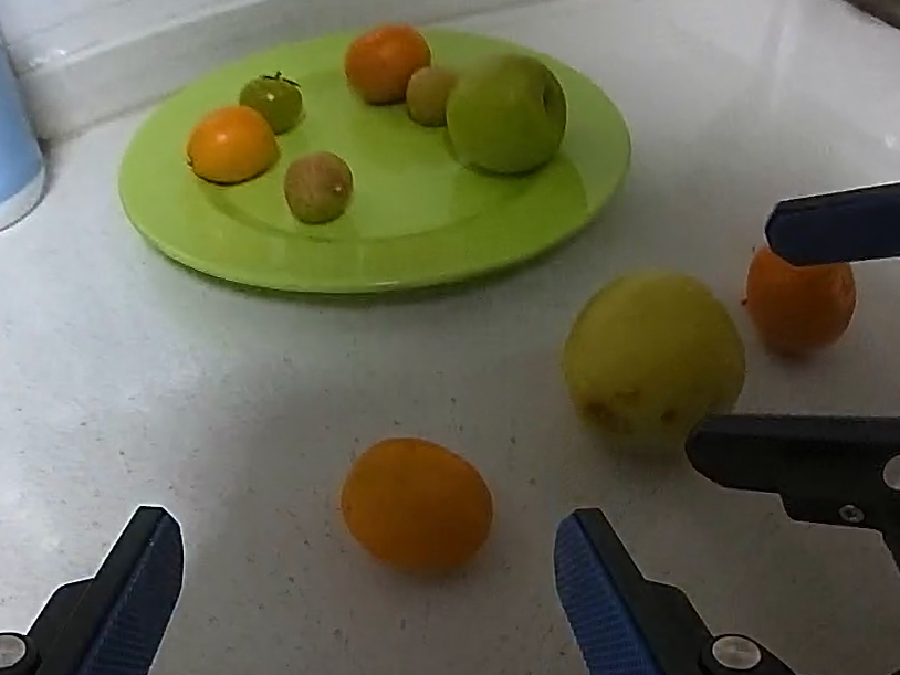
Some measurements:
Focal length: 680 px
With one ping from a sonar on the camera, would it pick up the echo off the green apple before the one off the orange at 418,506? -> no
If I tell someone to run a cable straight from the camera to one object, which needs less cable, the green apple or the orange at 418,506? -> the orange
